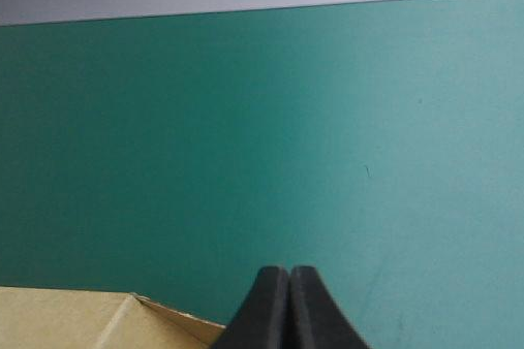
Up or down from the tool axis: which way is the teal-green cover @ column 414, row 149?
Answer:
Down.
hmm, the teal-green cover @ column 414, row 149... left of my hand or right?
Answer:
Right.
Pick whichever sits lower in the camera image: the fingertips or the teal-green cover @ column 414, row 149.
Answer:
The fingertips.
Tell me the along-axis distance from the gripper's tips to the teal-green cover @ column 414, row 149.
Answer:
35.4 cm.
